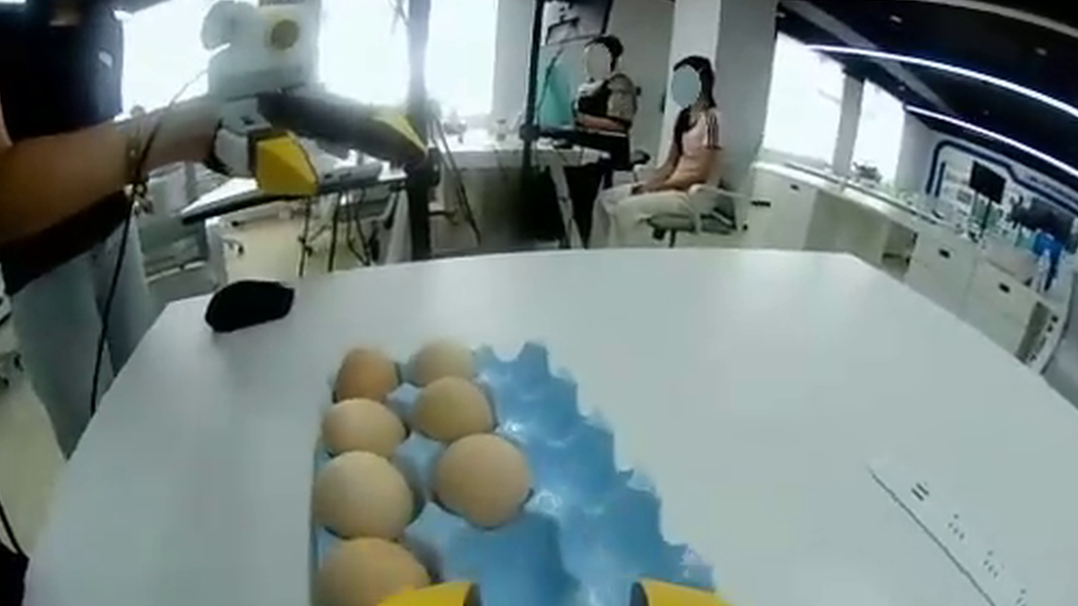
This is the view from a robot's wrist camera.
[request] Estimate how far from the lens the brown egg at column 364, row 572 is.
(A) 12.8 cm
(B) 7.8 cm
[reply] A
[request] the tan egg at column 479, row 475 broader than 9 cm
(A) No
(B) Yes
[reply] A
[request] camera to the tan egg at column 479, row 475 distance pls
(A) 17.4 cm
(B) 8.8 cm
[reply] A
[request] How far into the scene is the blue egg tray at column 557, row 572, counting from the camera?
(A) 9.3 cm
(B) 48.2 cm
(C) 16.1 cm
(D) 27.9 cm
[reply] C
